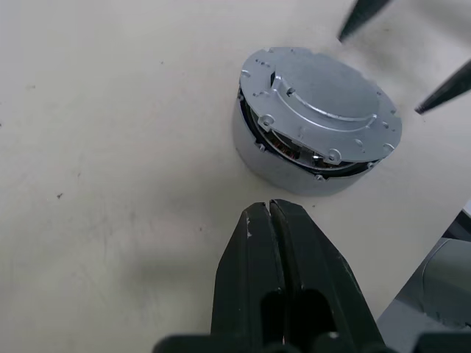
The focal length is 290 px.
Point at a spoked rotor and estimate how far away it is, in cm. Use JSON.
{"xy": [283, 147], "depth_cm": 14.1}
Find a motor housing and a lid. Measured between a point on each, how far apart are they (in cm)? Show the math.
Motor housing: at (294, 165), depth: about 14.3 cm
Lid: at (323, 99), depth: about 13.7 cm
Offset across the image: about 3.4 cm
Depth offset = 14.3 - 13.7 = 0.6 cm
Total distance = sqrt(offset across the image^2 + depth offset^2) = sqrt(3.4^2 + 0.6^2) = 3.5 cm
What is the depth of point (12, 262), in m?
0.122
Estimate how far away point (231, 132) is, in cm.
17.4
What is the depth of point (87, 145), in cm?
15.0
